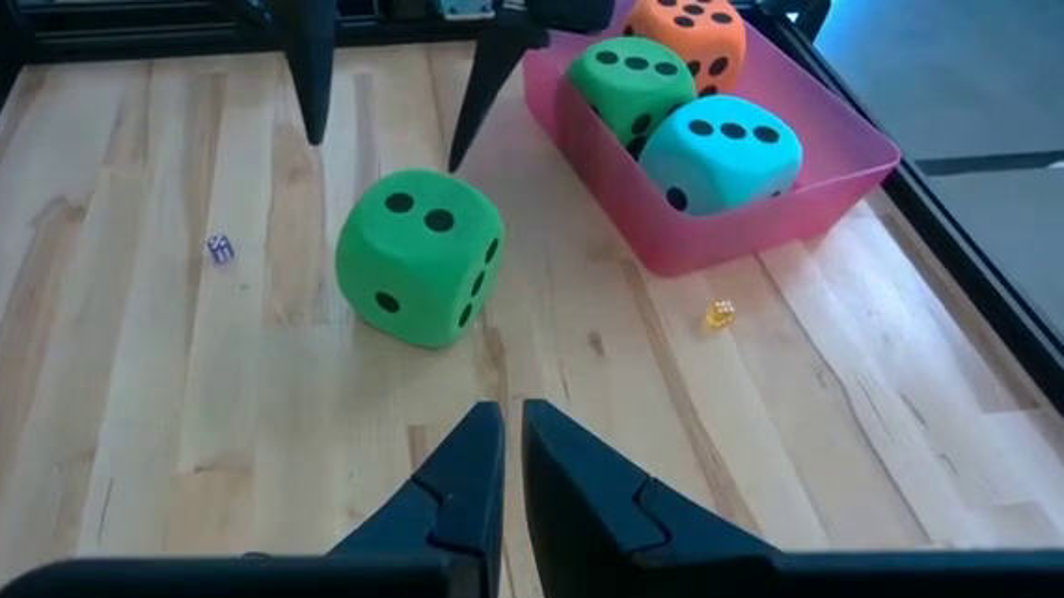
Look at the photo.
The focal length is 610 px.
1. In pixel coordinates where y counts downward from the top row, which of the orange die @ (x=701, y=28) or the teal die @ (x=722, y=157) has the larger y value?
the teal die
2. Does dragging the orange die @ (x=701, y=28) leftward take it away from the middle of the image?
no
3. Nudge the bright green die @ (x=420, y=248) a little rightward in the picture: are the orange die @ (x=701, y=28) and the bright green die @ (x=420, y=248) then closer together or further apart?
closer together
4. After rotating the image 360 degrees, does the teal die @ (x=722, y=157) appear to the left of the bright green die @ (x=420, y=248)?
no
